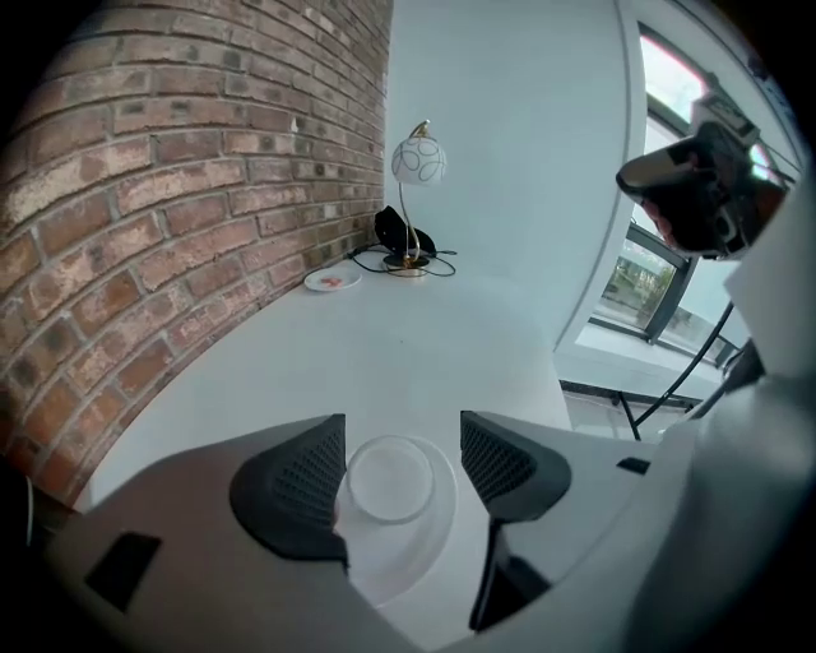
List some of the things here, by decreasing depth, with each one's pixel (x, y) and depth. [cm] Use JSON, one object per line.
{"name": "white plate", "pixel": [338, 278], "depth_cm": 49.6}
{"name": "table lamp", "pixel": [418, 160], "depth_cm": 34.2}

